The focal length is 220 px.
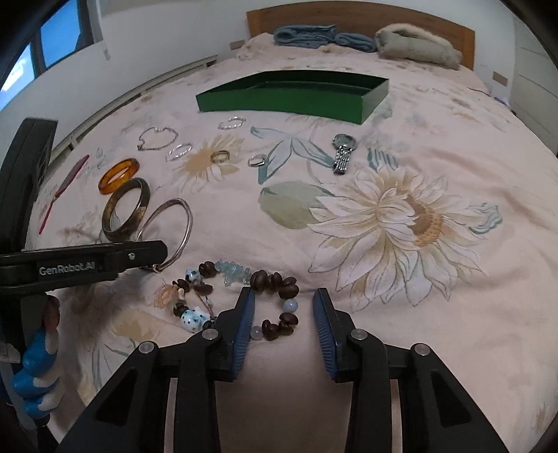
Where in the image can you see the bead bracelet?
(259, 281)

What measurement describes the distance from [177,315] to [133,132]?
1.655 feet

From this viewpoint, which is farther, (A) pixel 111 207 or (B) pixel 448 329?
(A) pixel 111 207

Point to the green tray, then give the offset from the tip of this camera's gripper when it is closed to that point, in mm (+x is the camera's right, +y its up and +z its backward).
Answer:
(293,95), offset (10, 217, -102)

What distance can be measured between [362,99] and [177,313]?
0.850 feet

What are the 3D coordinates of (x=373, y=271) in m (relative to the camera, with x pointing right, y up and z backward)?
(0.048, -0.018, -0.108)

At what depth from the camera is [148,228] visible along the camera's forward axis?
0.155 metres

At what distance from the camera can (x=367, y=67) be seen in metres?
0.546

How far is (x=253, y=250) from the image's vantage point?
127mm

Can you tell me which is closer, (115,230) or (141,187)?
(115,230)

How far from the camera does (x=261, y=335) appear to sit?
9.7cm

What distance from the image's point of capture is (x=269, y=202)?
151 mm

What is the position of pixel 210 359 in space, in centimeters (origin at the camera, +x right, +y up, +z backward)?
(-2.6, -4.3, -6.4)

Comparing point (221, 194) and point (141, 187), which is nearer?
point (221, 194)

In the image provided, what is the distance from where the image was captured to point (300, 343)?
93 mm

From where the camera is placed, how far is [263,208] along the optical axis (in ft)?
0.486

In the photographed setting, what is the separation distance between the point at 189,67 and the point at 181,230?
2075 mm

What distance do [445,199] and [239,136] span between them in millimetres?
219

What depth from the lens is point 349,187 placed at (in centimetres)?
15.1
